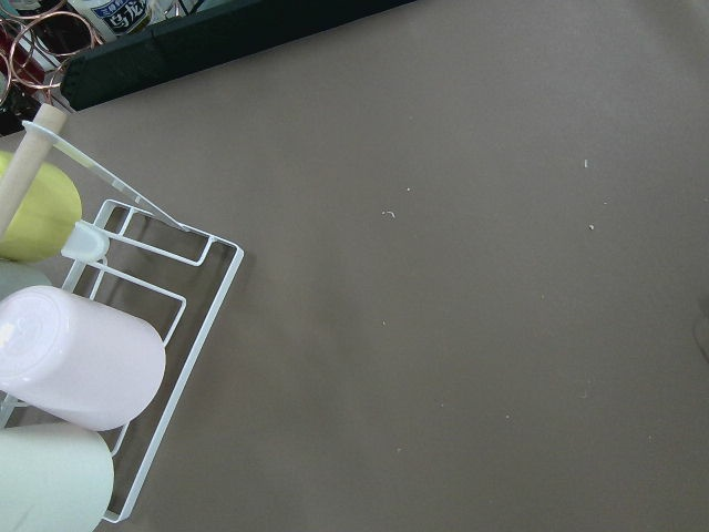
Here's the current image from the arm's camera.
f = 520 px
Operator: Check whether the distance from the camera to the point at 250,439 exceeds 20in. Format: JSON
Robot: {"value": false}
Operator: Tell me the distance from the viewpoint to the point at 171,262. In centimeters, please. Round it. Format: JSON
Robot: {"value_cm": 44}
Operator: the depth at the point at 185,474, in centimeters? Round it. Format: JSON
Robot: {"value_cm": 40}
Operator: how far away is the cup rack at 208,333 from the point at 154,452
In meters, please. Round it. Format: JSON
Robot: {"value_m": 0.10}
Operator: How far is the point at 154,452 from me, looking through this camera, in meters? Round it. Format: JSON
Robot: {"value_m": 0.40}
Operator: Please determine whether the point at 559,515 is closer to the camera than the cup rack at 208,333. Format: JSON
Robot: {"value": true}
